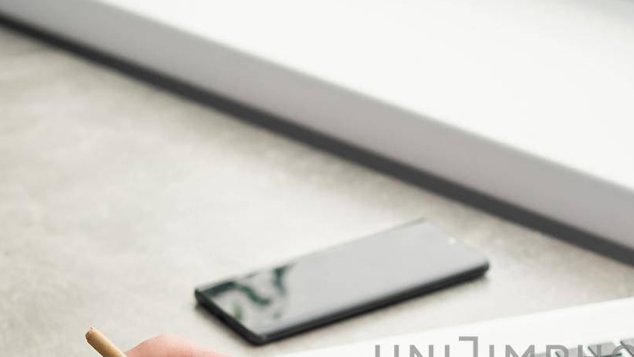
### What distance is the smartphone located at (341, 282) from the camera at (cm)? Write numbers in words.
One hundred eleven centimetres

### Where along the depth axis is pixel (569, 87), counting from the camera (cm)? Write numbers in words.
One hundred thirty-three centimetres

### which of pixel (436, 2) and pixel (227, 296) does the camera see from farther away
Pixel (436, 2)

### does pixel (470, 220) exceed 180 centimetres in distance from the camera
Nope

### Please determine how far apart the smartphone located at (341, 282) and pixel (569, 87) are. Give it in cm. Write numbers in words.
Thirty centimetres

